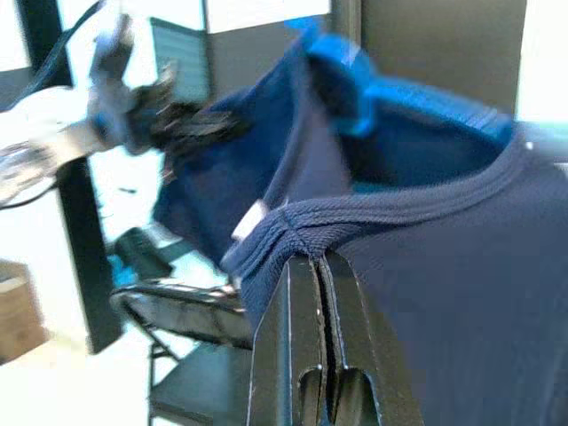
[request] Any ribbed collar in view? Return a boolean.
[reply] True
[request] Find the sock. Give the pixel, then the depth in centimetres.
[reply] This photo doesn't show any sock.
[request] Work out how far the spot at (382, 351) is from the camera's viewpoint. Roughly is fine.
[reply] Maybe 7 centimeters.
